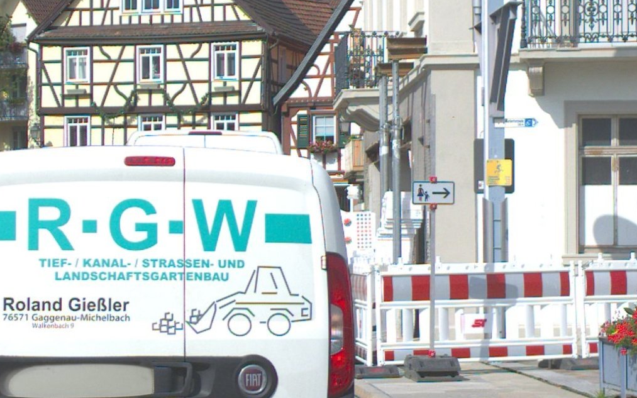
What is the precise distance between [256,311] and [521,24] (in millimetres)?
14694

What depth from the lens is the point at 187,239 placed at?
838 centimetres

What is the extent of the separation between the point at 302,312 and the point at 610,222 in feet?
64.4

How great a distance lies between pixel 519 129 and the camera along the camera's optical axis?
77.0ft

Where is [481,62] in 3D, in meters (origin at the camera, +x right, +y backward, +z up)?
(2.09, -27.62, 1.73)

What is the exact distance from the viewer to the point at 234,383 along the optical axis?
833 centimetres

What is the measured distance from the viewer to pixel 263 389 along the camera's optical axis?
8374 millimetres

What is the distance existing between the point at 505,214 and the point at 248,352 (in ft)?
49.9

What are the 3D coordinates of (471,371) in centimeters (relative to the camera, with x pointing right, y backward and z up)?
(150, -2115, -169)

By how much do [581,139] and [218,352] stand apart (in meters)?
19.7

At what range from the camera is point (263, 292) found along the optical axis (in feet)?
27.5

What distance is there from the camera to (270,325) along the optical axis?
8400mm

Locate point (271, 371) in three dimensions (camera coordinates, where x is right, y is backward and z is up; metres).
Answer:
(-0.18, -8.34, -0.66)

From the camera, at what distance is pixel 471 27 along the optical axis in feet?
91.0

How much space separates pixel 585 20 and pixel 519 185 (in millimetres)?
4751

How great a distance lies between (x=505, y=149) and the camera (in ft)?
77.1

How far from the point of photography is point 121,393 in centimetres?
851
